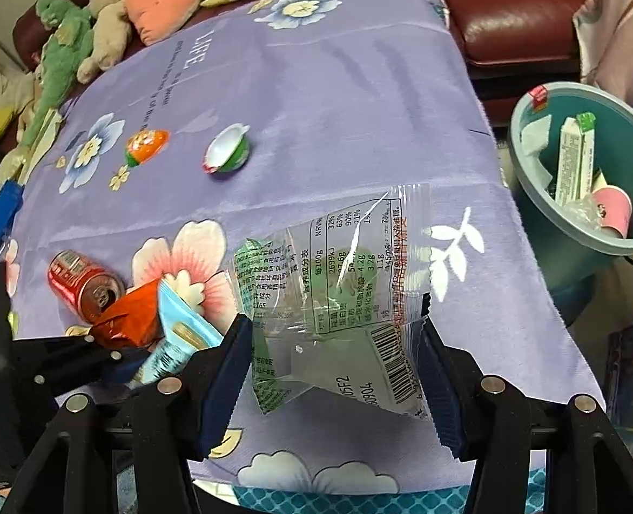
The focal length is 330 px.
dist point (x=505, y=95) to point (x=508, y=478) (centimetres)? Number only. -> 71.6
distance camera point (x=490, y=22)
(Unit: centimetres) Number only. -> 41.3
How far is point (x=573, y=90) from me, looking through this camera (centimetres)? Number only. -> 29.3
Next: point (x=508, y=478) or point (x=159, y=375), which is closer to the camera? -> point (x=508, y=478)
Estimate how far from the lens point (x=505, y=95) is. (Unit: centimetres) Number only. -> 54.3
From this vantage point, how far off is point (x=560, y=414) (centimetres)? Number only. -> 6.0
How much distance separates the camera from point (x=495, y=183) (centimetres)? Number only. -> 22.5
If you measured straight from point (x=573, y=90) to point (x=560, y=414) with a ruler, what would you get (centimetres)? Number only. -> 43.6
